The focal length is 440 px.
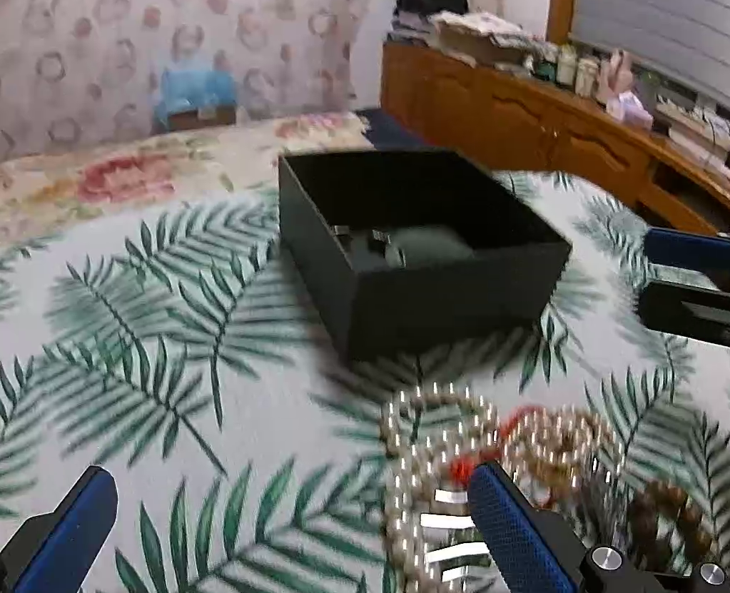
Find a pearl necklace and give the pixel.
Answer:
[418, 501]

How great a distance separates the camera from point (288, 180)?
0.793 ft

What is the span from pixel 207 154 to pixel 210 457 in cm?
112.6

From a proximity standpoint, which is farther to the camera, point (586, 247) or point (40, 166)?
point (40, 166)

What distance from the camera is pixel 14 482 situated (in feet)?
0.418

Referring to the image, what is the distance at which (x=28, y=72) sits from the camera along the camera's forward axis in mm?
1296

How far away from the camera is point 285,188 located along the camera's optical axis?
253 millimetres

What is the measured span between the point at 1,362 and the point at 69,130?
1946 mm

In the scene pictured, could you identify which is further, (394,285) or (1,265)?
(1,265)

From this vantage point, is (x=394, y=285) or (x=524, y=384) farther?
(x=524, y=384)

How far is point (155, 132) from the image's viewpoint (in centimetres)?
178.9

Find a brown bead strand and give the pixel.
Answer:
(670, 509)

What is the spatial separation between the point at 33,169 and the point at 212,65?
108.2 cm

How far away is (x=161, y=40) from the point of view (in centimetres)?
157.0

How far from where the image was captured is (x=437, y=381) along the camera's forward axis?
206 mm

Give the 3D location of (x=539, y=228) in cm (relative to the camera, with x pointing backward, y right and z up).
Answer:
(-23.6, 10.1, 4.0)

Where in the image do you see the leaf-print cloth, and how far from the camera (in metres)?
(121, 401), 0.171 metres

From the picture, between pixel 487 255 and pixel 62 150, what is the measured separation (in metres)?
2.088

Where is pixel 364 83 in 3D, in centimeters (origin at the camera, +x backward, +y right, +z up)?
(-215.3, 3.3, 113.9)

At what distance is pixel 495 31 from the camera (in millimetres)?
1475
